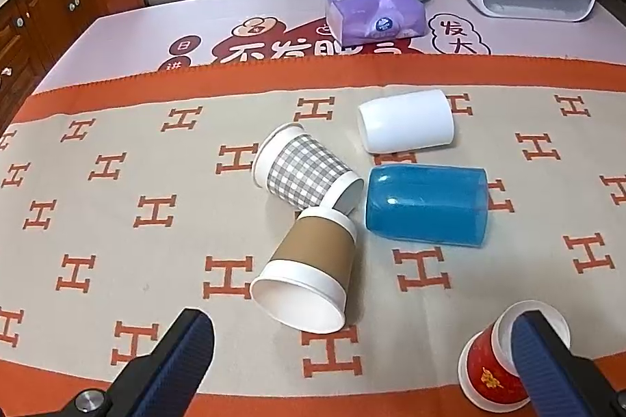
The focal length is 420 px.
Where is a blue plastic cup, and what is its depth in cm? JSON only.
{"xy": [427, 206], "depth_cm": 35.5}
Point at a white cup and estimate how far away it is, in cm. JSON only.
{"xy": [406, 121], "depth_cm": 43.0}
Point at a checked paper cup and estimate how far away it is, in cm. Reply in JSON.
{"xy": [307, 176], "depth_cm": 36.7}
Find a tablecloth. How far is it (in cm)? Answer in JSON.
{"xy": [615, 189], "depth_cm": 43.1}
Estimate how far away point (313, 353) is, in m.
0.32
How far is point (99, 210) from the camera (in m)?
0.41
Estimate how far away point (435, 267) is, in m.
0.37
